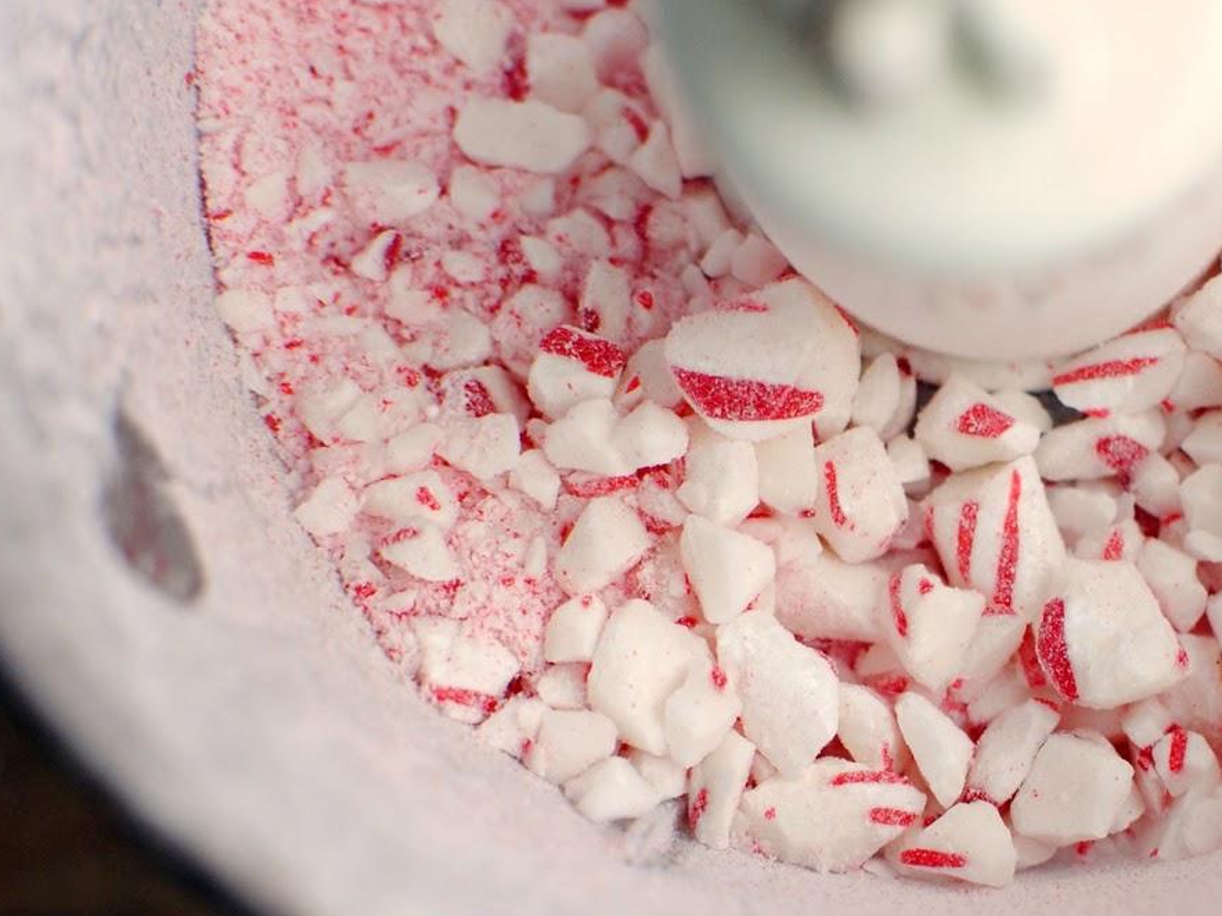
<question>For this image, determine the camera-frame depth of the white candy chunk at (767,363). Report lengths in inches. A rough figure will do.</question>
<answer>7 in</answer>
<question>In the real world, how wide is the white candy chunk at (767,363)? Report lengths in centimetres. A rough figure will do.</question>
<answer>1 cm</answer>
